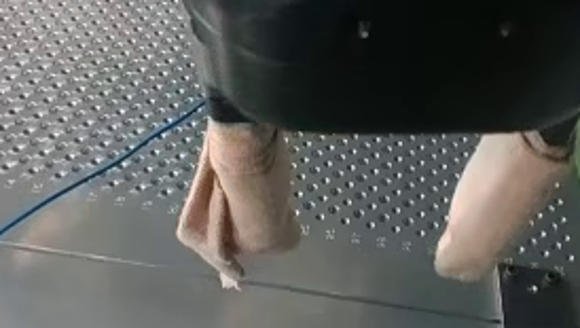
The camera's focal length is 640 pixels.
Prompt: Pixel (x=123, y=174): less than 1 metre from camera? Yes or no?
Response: Yes.

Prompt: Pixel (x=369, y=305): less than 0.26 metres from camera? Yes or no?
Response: No.

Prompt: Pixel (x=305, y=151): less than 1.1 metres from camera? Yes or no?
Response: Yes.

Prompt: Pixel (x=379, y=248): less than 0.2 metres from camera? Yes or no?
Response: No.

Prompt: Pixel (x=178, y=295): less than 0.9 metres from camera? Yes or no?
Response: Yes.

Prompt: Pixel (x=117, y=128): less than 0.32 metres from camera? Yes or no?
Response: No.

